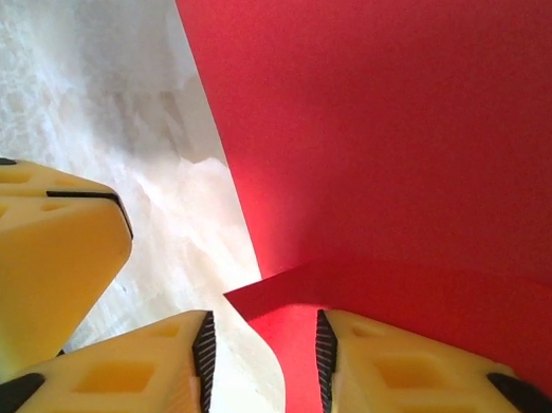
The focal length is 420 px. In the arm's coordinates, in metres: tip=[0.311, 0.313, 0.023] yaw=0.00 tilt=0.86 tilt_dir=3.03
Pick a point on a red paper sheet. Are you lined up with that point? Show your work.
Red paper sheet: at (402, 66)
Spot straight below the gripper: (296, 312)
Gap right in the picture ≈ 0.020 m
Gap up in the picture ≈ 0.059 m
Picture right, in the arm's axes = (cos(yaw), sin(yaw)) = (cos(0.00), sin(0.00)) = (1.000, 0.000)
Picture up, in the arm's axes = (-sin(yaw), cos(yaw)) = (0.000, 1.000)
Move = gap right × picture right + gap up × picture up = 0.020 × (1.000, 0.000) + 0.059 × (0.000, 1.000) = (0.020, 0.059) m
New position = tip + move = (0.311, 0.313) + (0.020, 0.059) = (0.331, 0.372) m
Distance to move = √(0.020² + 0.059²) = 0.062 m
Lined up (within 0.02 m)? 0.062 ≥ 0.02, so no
